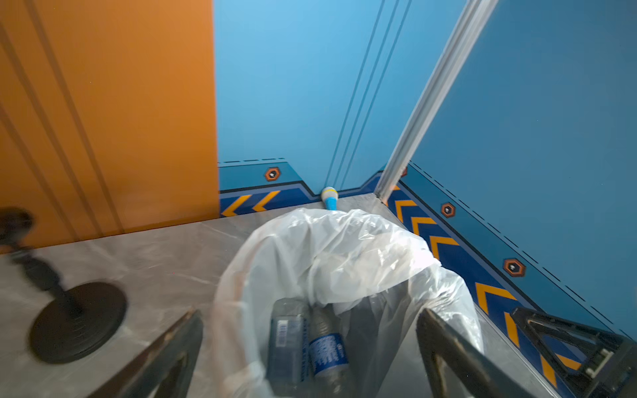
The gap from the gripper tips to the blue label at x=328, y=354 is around 11.3in.
